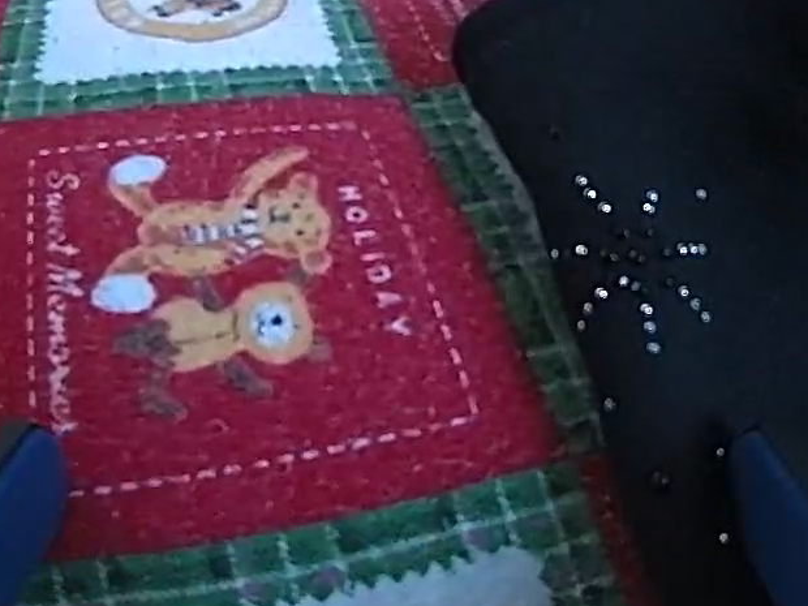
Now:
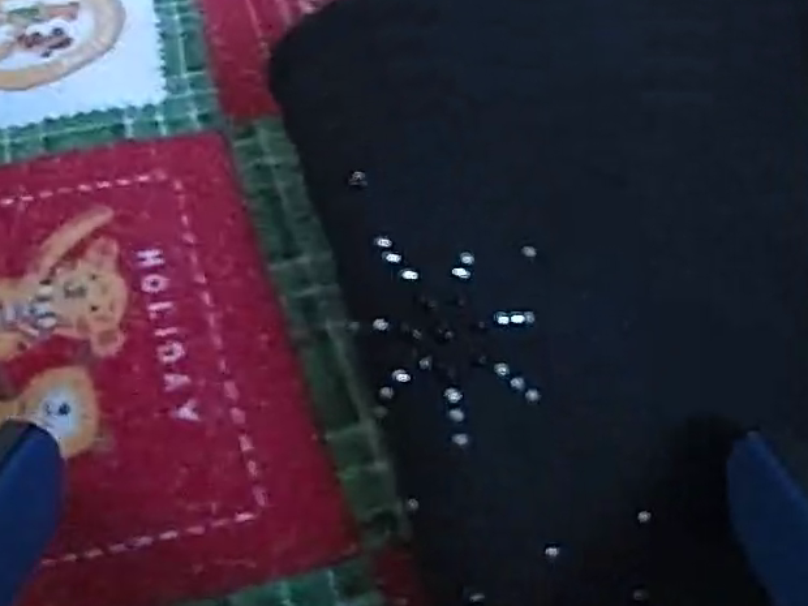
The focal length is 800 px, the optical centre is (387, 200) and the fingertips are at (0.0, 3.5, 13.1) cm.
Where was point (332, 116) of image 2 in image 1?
[523, 82]
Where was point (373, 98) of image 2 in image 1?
[559, 68]
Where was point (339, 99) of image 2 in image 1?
[527, 68]
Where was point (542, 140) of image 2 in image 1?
[705, 112]
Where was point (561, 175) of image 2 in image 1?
[722, 141]
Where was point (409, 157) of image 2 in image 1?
[597, 116]
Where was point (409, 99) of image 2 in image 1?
[592, 70]
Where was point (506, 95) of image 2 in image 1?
[671, 74]
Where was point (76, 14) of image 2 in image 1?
out of view
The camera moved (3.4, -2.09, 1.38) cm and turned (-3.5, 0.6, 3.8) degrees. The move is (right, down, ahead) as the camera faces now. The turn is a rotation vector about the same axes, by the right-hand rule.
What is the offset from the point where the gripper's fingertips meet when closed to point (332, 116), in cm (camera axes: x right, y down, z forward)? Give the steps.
Match in image 1: (523, 82)
Lens distortion: small
Without the rotation = (523, 82) rotated by (3.5, -0.6, -3.8) degrees = (506, 23)
Parallax in x = 506 - 332 = 174 px
Pixels from centre = 506 - 387 = 119 px
Depth = (focal length * move right - pixels from centre * move ahead) / parallax = (800 * 3.4 - 119 * 1.38) / 174 = (2720 - 164.22) / 174 = 2555.78 / 174 = 14.7 cm
Right of the camera = (x - centre x) * depth / focal length = (332 - 387) * 14.7 / 800 = -1.0 cm
Down from the camera = (y - centre y) * depth / focal length = (116 - 200) * 14.7 / 800 = -1.5 cm
Offset = (right, down, depth) - fingertips = (-1.0, -1.5, 14.7) - (0.0, 3.5, 13.1) = (-1.0, -5.0, 1.6) cm
Between the fingers? no
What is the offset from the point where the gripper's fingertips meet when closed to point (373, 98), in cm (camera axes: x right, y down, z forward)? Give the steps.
Match in image 1: (559, 68)
Lens distortion: small
Without the rotation = (559, 68) rotated by (3.5, -0.6, -3.8) degrees = (542, 7)
Parallax in x = 542 - 373 = 169 px
Pixels from centre = 542 - 387 = 155 px
Depth = (focal length * move right - pixels from centre * move ahead) / parallax = (800 * 3.4 - 155 * 1.38) / 169 = (2720 - 213.9) / 169 = 2506.1 / 169 = 14.8 cm
Right of the camera = (x - centre x) * depth / focal length = (373 - 387) * 14.8 / 800 = -0.3 cm
Down from the camera = (y - centre y) * depth / focal length = (98 - 200) * 14.8 / 800 = -1.9 cm
Offset = (right, down, depth) - fingertips = (-0.3, -1.9, 14.8) - (0.0, 3.5, 13.1) = (-0.3, -5.4, 1.7) cm
Between the fingers? no
